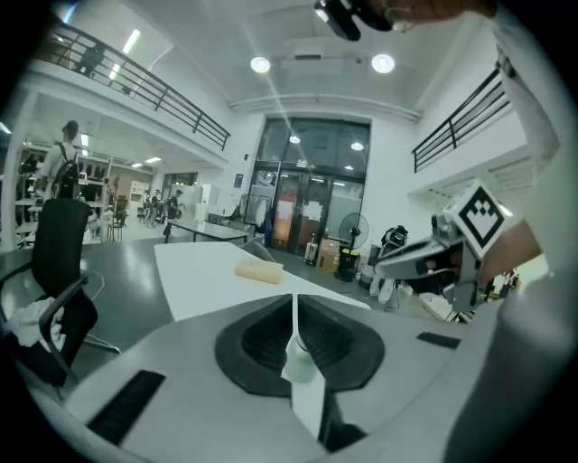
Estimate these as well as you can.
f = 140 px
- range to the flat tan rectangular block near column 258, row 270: 614 millimeters
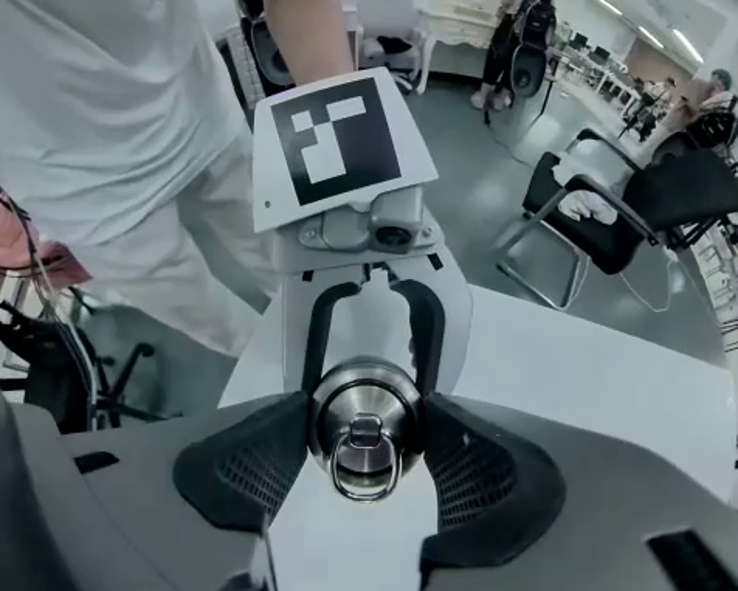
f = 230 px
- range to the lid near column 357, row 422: 86 millimeters
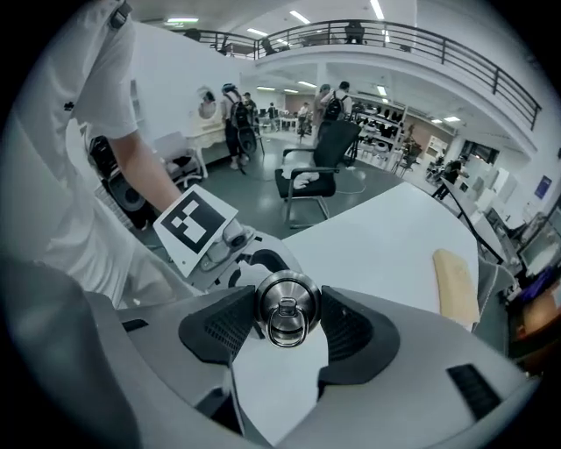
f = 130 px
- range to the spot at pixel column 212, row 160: 2482 millimeters
